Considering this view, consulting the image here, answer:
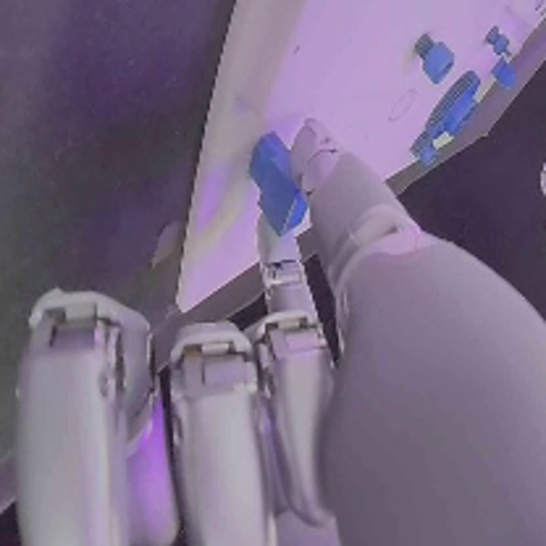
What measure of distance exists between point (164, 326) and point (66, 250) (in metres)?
0.102

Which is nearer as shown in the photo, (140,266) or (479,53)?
(140,266)

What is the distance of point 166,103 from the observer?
9.9cm

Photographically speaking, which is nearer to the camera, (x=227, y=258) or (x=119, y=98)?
(x=119, y=98)

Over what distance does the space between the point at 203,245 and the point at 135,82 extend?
0.272 ft

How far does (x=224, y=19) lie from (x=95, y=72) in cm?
3.6

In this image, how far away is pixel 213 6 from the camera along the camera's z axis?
0.275ft

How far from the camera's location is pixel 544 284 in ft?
2.706

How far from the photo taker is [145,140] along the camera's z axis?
0.103 metres

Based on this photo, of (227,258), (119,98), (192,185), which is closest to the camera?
(119,98)

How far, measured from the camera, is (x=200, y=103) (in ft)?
0.354

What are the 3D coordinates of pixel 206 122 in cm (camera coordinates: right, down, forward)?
(-2.3, -3.9, 11.5)

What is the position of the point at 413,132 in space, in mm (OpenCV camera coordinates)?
(110, -93, 263)

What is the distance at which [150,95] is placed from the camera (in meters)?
0.093

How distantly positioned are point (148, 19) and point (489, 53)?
29.3 centimetres

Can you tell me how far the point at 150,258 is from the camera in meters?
0.149

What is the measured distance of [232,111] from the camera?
11.1cm

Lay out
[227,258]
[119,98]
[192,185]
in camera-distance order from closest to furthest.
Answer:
[119,98], [192,185], [227,258]

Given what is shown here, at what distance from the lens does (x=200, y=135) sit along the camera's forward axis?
0.389 feet

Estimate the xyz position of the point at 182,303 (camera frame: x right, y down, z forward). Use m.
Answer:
(-0.049, 0.013, 0.192)

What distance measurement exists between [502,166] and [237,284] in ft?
3.116

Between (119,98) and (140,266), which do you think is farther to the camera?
(140,266)

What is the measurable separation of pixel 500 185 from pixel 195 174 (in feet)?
3.327
